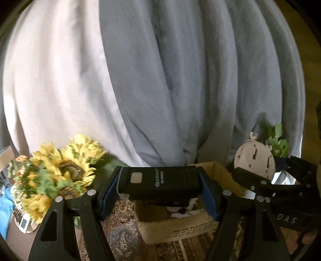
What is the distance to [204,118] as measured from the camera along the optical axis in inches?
13.29

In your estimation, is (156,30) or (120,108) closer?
(156,30)

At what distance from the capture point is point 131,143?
397 millimetres

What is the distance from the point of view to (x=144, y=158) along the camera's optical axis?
0.423 metres

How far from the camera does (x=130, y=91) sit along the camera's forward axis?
26.3 centimetres

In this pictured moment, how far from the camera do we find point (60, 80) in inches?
8.41

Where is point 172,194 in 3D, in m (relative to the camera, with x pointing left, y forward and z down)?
(-0.011, 0.086, 0.044)

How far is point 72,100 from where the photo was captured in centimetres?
23.7

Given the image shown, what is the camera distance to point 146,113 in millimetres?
277

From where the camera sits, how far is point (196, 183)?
0.087 meters

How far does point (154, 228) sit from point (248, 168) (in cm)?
18.1

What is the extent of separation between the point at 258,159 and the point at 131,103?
10.89 inches

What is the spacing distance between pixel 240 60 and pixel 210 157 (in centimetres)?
32.2

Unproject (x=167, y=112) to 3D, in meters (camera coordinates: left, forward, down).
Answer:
(-0.020, 0.268, -0.053)

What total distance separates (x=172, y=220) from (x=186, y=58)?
0.320 metres

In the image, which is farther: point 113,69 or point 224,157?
point 224,157

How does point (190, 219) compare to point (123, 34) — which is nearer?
point (190, 219)
